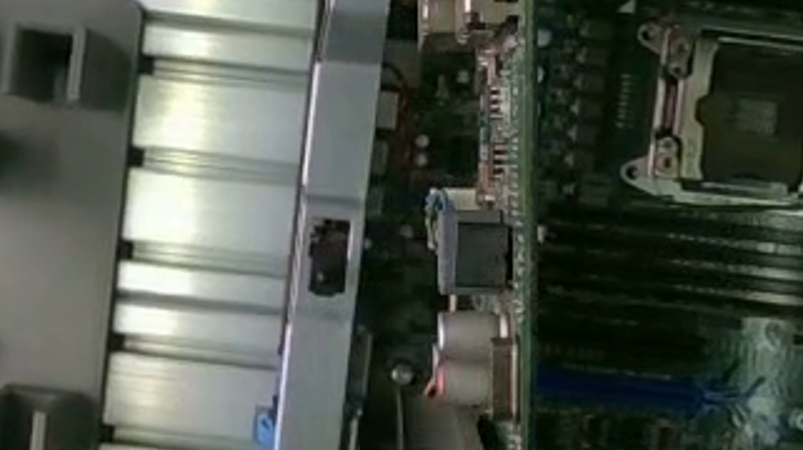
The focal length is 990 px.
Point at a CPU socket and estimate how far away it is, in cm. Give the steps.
Location: (756, 103)
Opposite edges: (746, 206), (764, 27)
Span in pixels = sqrt((764 - 746)**2 + (206 - 27)**2) = 180 px
Physical span ~ 7.2 cm
Depth = focal length * physical span / span in pixels = 990 * 7.2 / 180 = 39.6 cm
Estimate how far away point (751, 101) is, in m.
0.395
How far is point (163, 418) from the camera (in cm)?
42.2
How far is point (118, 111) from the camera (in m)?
0.414
